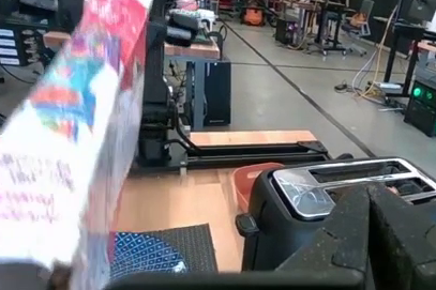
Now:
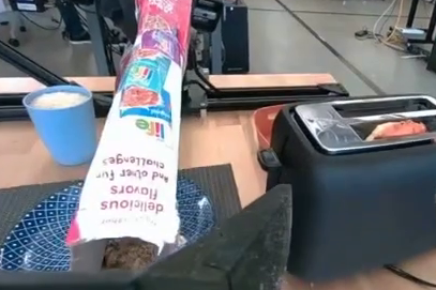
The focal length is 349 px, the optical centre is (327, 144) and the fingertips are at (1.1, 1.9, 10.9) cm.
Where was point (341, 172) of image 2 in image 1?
[315, 238]
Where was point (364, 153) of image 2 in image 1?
[339, 218]
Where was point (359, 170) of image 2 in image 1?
[333, 235]
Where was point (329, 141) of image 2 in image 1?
[305, 207]
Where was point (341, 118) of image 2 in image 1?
[317, 183]
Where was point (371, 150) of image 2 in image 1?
[345, 215]
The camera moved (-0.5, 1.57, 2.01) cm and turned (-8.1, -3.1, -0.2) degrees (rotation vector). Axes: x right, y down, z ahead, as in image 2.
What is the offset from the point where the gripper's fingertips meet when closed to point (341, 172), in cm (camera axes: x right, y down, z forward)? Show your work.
Same point in image 1: (315, 238)
Lens distortion: small
Without the rotation = (315, 238) rotated by (8.1, 3.1, 0.2) degrees = (334, 187)
Disparity in y = 187 - 172 = 15 px
Pixels from centre = 187 - 144 = 43 px
Depth = (focal length × move down - pixels from centre × move ahead) / disparity = (349 × 1.57 - 43 × 2.01) / 15 = (547.93 - 86.43) / 15 = 461.5 / 15 = 30.8 cm
Right of the camera = (x - centre x) × depth / focal length = (341 - 327) × 30.8 / 349 = 1.2 cm
Down from the camera = (y - centre y) × depth / focal length = (172 - 144) × 30.8 / 349 = 2.5 cm
From the fingertips = (right, down, depth) - fingertips = (1.2, 2.5, 30.8) - (1.1, 1.9, 10.9) = (0.1, 0.6, 19.9) cm
Would closing now pinch that exact spot? no
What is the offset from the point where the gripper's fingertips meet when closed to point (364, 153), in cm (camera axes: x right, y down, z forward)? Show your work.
Same point in image 1: (339, 218)
Lens distortion: small
Without the rotation = (339, 218) rotated by (8.1, 3.1, 0.2) degrees = (357, 168)
Disparity in y = 168 - 153 = 15 px
Pixels from centre = 168 - 144 = 24 px
Depth = (focal length × move down - pixels from centre × move ahead) / disparity = (349 × 1.57 - 24 × 2.01) / 15 = (547.93 - 48.24) / 15 = 499.69 / 15 = 33.3 cm
Right of the camera = (x - centre x) × depth / focal length = (364 - 327) × 33.3 / 349 = 3.5 cm
Down from the camera = (y - centre y) × depth / focal length = (153 - 144) × 33.3 / 349 = 0.9 cm
From the fingertips = (right, down, depth) - fingertips = (3.5, 0.9, 33.3) - (1.1, 1.9, 10.9) = (2.4, -1.0, 22.4) cm
Would closing now pinch that exact spot? no
